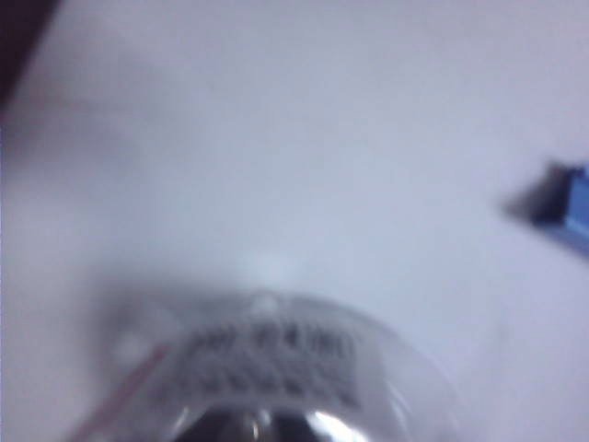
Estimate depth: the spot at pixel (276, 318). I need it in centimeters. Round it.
Its depth is about 10 cm.
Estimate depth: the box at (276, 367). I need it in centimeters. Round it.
Its depth is about 10 cm.
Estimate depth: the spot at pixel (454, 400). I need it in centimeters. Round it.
Its depth is about 10 cm.
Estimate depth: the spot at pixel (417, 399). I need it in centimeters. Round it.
Its depth is about 10 cm.
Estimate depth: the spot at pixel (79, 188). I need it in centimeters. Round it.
Its depth is about 10 cm.
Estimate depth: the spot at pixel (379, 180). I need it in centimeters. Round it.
Its depth is about 9 cm.
